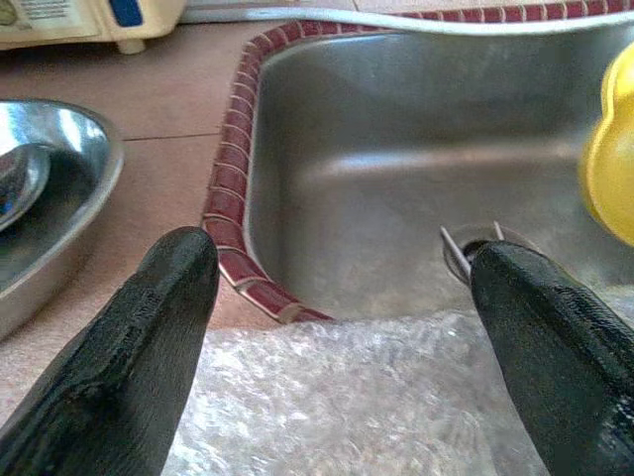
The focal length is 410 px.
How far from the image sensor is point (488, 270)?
94 millimetres

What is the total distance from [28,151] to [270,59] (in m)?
0.21

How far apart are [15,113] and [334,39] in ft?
0.86

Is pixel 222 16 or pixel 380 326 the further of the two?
pixel 222 16

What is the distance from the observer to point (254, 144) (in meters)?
0.24

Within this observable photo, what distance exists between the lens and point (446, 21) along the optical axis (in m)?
0.37

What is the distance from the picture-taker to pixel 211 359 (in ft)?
0.33

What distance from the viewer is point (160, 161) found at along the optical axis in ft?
0.70

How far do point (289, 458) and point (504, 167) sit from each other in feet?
1.45

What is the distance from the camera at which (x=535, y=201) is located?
0.42m

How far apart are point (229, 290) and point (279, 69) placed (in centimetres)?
25.9

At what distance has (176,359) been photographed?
0.07m

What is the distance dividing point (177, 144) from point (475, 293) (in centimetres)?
18.5

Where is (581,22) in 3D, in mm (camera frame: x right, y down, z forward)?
(234, -193, 360)

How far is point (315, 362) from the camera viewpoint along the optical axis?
3.76 inches

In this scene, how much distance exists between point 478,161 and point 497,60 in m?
0.11

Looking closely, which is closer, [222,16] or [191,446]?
[191,446]

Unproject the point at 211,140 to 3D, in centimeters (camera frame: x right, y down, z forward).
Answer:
(-6.3, -5.5, 22.8)

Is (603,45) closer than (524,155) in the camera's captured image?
Yes

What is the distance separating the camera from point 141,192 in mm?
193

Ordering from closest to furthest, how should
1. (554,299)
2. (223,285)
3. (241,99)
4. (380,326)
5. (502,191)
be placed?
(554,299)
(380,326)
(223,285)
(241,99)
(502,191)

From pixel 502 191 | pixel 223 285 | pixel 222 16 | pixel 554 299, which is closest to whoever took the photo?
pixel 554 299

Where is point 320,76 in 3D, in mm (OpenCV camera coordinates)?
(-1, -150, 377)
